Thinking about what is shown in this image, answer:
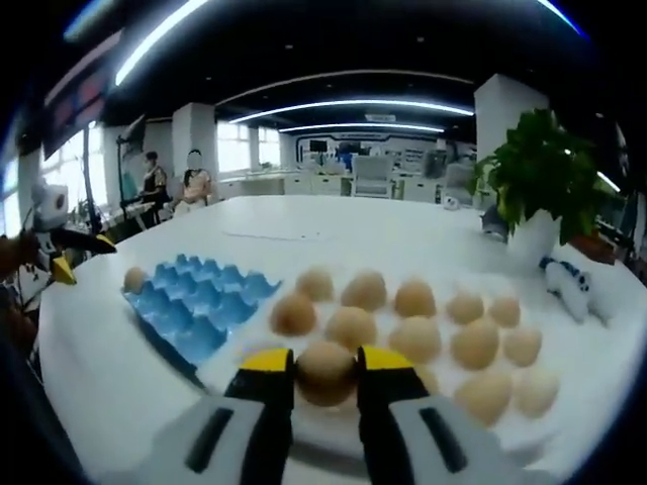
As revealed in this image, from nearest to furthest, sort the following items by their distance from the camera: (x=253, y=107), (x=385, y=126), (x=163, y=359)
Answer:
1. (x=163, y=359)
2. (x=253, y=107)
3. (x=385, y=126)

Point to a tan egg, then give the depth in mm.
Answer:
(325, 372), 94 mm

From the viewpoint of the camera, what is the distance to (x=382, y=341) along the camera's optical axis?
5.67 inches

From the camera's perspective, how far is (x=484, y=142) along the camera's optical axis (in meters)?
2.195

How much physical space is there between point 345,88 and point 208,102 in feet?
9.331

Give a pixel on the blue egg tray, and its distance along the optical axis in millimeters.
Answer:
[190, 307], 185 millimeters

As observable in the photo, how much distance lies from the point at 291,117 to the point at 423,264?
6.594 m

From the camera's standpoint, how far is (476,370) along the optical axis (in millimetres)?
103

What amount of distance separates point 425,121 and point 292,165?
418.9 cm

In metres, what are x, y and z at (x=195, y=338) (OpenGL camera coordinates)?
(-0.120, -0.082, -0.155)

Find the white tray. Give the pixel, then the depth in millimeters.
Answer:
(249,340), 149 millimeters

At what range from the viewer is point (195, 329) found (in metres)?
0.161

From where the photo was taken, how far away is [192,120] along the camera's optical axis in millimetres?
2895

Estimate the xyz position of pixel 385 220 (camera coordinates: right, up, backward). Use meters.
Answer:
(0.165, 0.081, -0.570)

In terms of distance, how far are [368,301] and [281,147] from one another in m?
6.512

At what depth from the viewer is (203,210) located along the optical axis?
0.826 metres

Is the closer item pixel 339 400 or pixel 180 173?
pixel 339 400

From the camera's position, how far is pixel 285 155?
5843 millimetres

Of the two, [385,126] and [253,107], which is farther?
[385,126]

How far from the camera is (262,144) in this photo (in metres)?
5.410

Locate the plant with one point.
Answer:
(543, 184)
